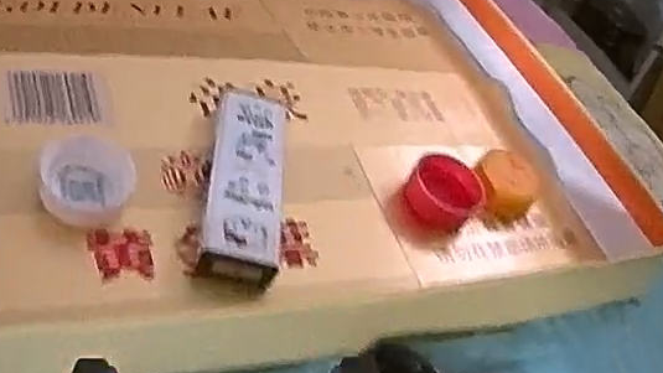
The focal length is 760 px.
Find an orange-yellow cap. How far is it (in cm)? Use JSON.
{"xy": [514, 179], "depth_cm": 29.6}
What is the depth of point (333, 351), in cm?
21.9
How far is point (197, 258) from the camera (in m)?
0.23
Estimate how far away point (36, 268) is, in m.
0.22
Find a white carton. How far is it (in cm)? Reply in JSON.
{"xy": [244, 190], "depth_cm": 24.8}
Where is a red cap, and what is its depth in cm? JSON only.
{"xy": [440, 190], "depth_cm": 29.3}
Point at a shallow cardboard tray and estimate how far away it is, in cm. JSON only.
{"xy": [560, 299], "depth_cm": 25.3}
